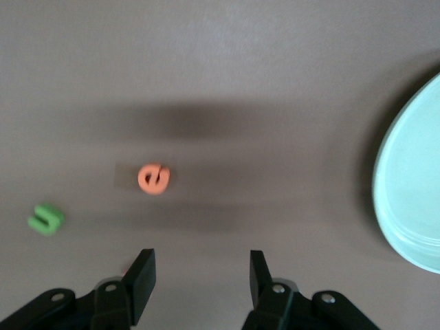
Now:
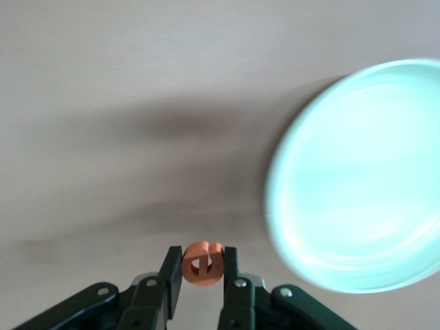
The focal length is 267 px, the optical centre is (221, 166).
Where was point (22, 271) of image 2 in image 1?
[108, 193]
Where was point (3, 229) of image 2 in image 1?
[101, 148]
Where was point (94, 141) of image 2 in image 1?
[208, 74]
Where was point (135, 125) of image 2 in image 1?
[250, 64]
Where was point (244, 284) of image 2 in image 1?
on the gripper
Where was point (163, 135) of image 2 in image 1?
[276, 79]
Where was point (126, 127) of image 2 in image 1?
[241, 65]
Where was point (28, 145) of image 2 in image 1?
[145, 67]
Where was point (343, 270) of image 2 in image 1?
[417, 248]
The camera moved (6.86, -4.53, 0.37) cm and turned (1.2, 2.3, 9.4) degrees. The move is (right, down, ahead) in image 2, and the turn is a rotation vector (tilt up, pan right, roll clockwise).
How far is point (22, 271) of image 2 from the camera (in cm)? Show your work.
Same point in image 1: (108, 193)
Lens distortion: small
Corrected for the turn = (108, 193) rotated by (-1.2, -2.3, -9.4) degrees = (101, 219)
Disparity in x = 101 - 22 = 79 px
Pixels from centre = 101 - 221 = -120 px
Depth = (focal length × move right - pixels from centre × move ahead) / disparity = (267 × 6.86 - (-120) × 0.37) / 79 = (1831.62 - (-44.4)) / 79 = 1876.02 / 79 = 23.7 cm
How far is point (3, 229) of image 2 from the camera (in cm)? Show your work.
Same point in image 1: (101, 148)
Lens distortion: small
Corrected for the turn = (101, 148) rotated by (-1.2, -2.3, -9.4) degrees = (87, 174)
Disparity in x = 87 - 3 = 84 px
Pixels from centre = 87 - 221 = -134 px
Depth = (focal length × move right - pixels from centre × move ahead) / disparity = (267 × 6.86 - (-134) × 0.37) / 84 = (1831.62 - (-49.58)) / 84 = 1881.2 / 84 = 22.4 cm
